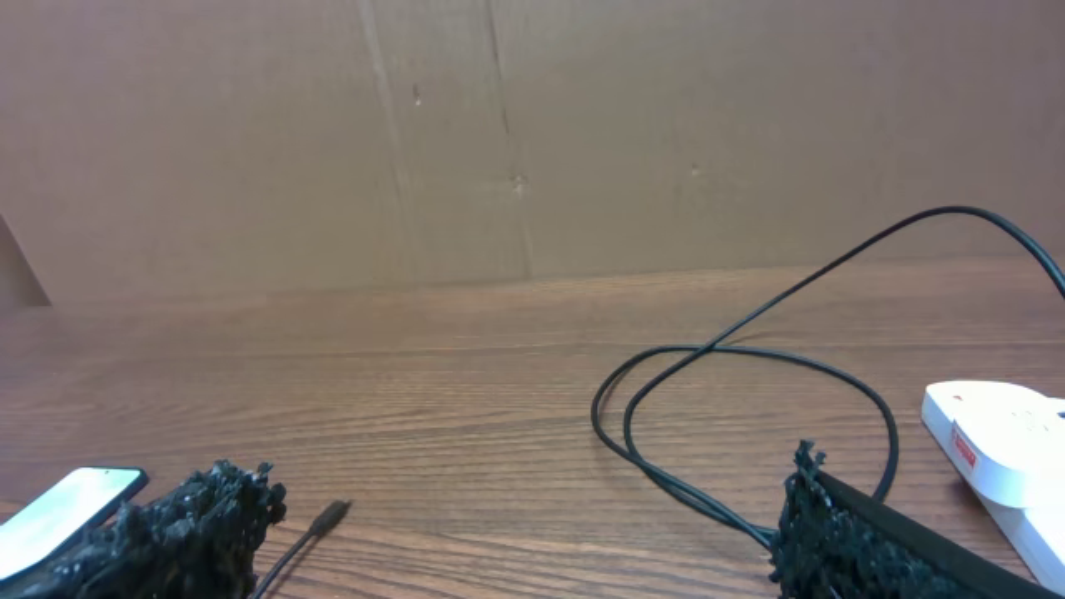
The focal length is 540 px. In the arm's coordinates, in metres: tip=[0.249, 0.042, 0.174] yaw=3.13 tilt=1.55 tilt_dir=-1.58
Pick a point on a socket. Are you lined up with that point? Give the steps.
Socket: at (999, 441)
Where the gripper would land if it went straight down: below the picture
Gap right in the picture ≈ 0.212 m
Gap up in the picture ≈ 0.135 m
Picture right, in the arm's axes = (cos(yaw), sin(yaw)) = (cos(3.13), sin(3.13)) = (-1.000, 0.012)
Picture up, in the arm's axes = (-sin(yaw), cos(yaw)) = (-0.012, -1.000)
Move = gap right × picture right + gap up × picture up = 0.212 × (-1.000, 0.012) + 0.135 × (-0.012, -1.000) = (-0.214, -0.132) m
Target = tip + move = (0.249, 0.042) + (-0.214, -0.132) = (0.035, -0.090) m
Length of the move = √((-0.214)² + (-0.132)²) = 0.251 m
Lined up (within 0.02 m)? 0.251 ≥ 0.02, so no
